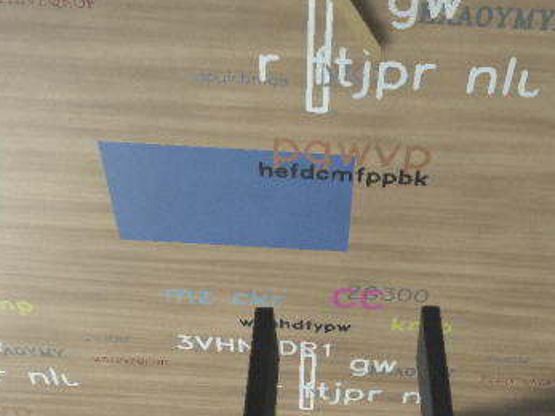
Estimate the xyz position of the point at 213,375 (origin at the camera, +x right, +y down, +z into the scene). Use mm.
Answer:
(-34, 89, 381)

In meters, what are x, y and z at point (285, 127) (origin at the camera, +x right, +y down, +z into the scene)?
(0.003, -0.030, 0.264)

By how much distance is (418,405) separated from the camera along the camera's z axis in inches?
15.20

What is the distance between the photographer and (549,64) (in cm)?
23.5

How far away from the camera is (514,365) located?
0.35 m

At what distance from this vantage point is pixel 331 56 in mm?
242

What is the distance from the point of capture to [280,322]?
345 mm

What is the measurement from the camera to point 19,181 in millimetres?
296

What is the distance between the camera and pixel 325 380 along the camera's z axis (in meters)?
0.38

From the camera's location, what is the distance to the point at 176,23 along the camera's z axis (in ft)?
0.79

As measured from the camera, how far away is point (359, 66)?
24.3cm
